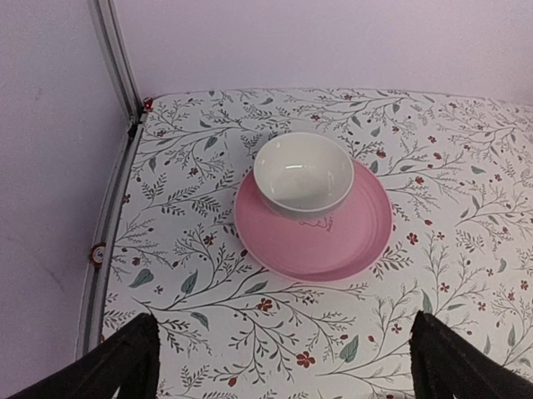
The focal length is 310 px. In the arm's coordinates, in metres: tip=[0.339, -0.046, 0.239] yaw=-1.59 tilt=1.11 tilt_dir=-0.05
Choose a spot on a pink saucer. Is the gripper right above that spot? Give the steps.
Pink saucer: at (359, 238)
Going straight down, the gripper lands at: (273, 368)
Offset right in the picture ≈ 0.106 m
Offset up in the picture ≈ 0.155 m
Picture right, in the arm's axes = (cos(yaw), sin(yaw)) = (cos(-1.59), sin(-1.59)) = (-0.019, -1.000)
Picture up, in the arm's axes = (-sin(yaw), cos(yaw)) = (1.000, -0.019)
Move = offset right × picture right + offset up × picture up = 0.106 × (-0.019, -1.000) + 0.155 × (1.000, -0.019) = (0.153, -0.109) m
New position = tip + move = (0.339, -0.046) + (0.153, -0.109) = (0.492, -0.155) m
Distance to move = √(0.153² + (-0.109)²) = 0.188 m
Lined up (within 0.02 m)? 0.188 ≥ 0.02, so no
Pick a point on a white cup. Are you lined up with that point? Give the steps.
White cup: at (302, 173)
Going straight down, the gripper lands at: (273, 368)
Offset right in the picture ≈ 0.035 m
Offset up in the picture ≈ 0.234 m
Picture right, in the arm's axes = (cos(yaw), sin(yaw)) = (cos(-1.59), sin(-1.59)) = (-0.019, -1.000)
Picture up, in the arm's axes = (-sin(yaw), cos(yaw)) = (1.000, -0.019)
Move = offset right × picture right + offset up × picture up = 0.035 × (-0.019, -1.000) + 0.234 × (1.000, -0.019) = (0.233, -0.039) m
New position = tip + move = (0.339, -0.046) + (0.233, -0.039) = (0.572, -0.085) m
Distance to move = √(0.233² + (-0.039)²) = 0.236 m
Lined up (within 0.02 m)? 0.236 ≥ 0.02, so no
